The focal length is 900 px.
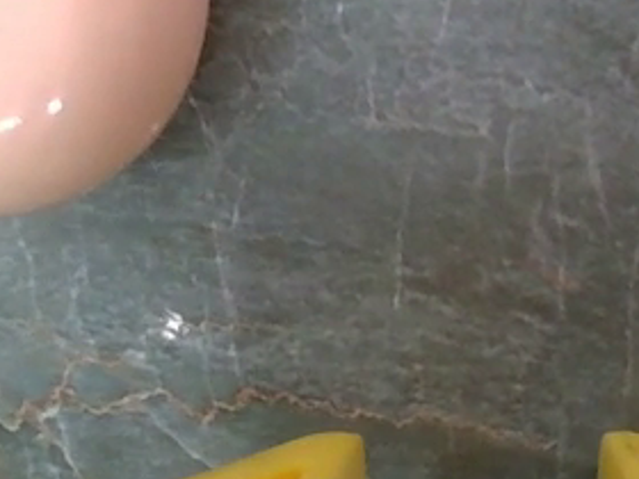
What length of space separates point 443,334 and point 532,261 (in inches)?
0.51

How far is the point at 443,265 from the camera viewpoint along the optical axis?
0.310ft

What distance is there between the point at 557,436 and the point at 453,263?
22mm

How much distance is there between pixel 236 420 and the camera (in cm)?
11.0

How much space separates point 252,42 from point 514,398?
0.047 metres

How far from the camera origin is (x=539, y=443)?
0.314 feet

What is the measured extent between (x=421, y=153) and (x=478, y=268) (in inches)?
0.53

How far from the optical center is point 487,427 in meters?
0.098

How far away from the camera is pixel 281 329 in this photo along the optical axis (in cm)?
10.4

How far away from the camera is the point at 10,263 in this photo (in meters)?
0.117

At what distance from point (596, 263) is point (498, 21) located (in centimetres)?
2.6

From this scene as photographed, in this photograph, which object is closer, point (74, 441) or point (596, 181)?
point (596, 181)

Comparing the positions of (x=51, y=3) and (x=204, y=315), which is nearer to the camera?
(x=51, y=3)

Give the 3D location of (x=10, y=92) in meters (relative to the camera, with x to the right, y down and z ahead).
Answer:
(-0.028, -0.014, 0.086)

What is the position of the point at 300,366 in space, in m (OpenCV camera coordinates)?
(-0.002, 0.014, 0.105)

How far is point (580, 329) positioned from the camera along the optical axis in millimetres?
91

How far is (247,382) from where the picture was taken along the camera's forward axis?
10.8 centimetres

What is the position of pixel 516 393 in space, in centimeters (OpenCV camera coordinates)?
(2.1, 1.6, 9.5)

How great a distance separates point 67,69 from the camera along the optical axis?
0.084 meters

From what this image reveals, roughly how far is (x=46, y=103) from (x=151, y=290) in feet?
0.101

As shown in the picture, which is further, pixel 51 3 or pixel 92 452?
pixel 92 452
